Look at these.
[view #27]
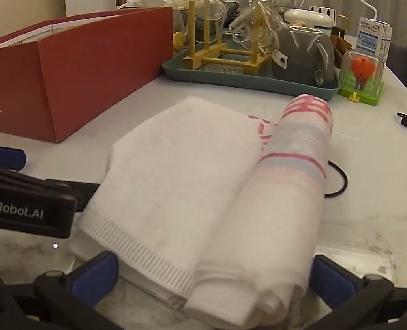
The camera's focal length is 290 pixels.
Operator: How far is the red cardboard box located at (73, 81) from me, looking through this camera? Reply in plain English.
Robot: Maybe 0.262 meters.
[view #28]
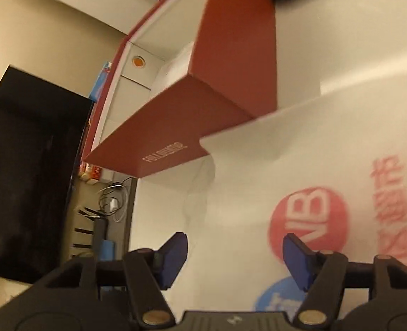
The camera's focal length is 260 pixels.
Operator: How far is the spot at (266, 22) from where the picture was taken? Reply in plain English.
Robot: It's roughly 0.268 meters from the lens.
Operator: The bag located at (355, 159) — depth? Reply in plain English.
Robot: The bag located at (355, 159) sits about 0.168 meters away.
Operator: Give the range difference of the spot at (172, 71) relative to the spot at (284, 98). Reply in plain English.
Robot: By about 0.204 meters.
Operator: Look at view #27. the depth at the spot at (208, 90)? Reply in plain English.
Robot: I'd say 0.368 meters.
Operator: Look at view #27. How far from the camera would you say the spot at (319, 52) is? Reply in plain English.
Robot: Looks like 0.361 meters.
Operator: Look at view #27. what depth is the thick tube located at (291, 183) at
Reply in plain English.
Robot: About 0.129 meters from the camera.
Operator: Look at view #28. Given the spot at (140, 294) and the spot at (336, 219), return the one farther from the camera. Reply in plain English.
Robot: The spot at (336, 219) sits farther back.
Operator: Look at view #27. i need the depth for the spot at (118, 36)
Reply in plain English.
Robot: Somewhere near 0.305 meters.
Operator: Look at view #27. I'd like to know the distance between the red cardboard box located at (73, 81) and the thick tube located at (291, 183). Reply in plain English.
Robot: Around 0.231 meters.
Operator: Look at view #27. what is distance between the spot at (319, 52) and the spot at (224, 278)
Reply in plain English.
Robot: I get 0.359 meters.
